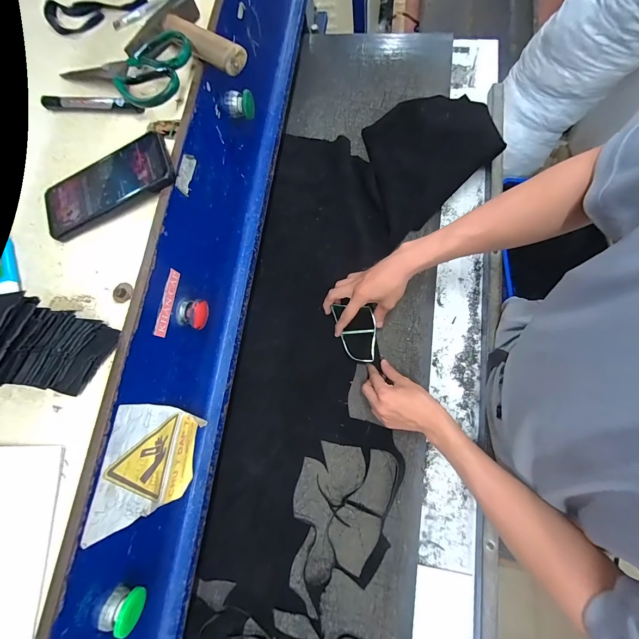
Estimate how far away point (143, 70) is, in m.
0.37
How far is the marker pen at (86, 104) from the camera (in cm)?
38.7
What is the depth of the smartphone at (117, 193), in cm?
34.8
